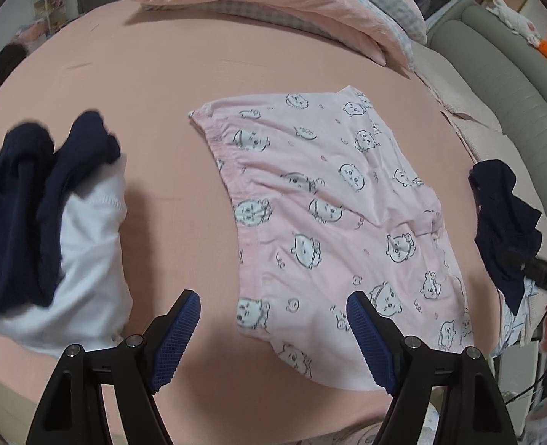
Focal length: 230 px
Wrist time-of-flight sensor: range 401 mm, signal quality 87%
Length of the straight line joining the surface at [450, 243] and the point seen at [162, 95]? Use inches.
About 19.6 inches.

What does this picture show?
A pink cloth with a repeated cartoon character print lies spread on a plain peach-coloured surface, with other fabrics around it and dark gripper fingers at the bottom edge.

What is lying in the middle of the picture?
A pink cloth with cartoon prints

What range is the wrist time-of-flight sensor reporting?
401 mm

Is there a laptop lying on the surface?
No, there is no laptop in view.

